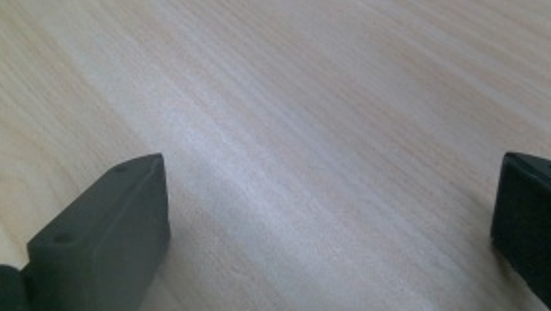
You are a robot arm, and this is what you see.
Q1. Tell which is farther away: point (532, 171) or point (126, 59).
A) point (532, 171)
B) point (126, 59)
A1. B)

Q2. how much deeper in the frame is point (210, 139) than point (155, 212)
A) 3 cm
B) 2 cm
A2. A)

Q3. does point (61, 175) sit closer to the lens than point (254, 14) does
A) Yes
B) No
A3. A)

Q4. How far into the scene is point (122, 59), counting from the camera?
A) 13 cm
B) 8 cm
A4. A)

